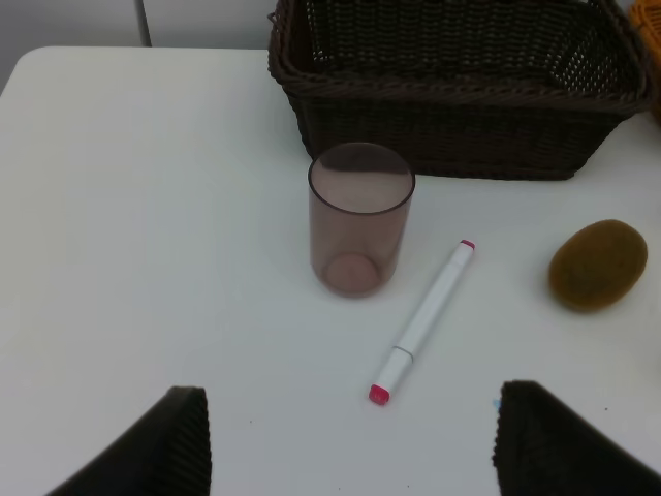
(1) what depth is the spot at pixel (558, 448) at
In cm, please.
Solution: 9.4 centimetres
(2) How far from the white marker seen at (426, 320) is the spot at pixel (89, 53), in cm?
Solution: 47.3 centimetres
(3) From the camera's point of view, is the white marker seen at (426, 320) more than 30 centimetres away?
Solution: yes
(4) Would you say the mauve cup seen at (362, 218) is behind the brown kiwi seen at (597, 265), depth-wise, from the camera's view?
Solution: no
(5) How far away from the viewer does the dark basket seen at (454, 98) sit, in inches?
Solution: 18.9 inches
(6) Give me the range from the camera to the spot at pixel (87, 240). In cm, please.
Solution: 50.2 centimetres
